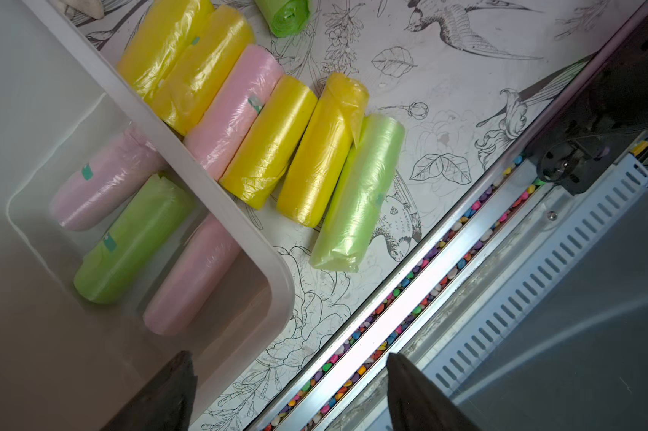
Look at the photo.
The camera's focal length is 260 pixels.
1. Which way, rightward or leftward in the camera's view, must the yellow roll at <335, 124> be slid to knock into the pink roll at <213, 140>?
Leftward
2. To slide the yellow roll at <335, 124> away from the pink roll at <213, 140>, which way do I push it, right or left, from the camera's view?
Right
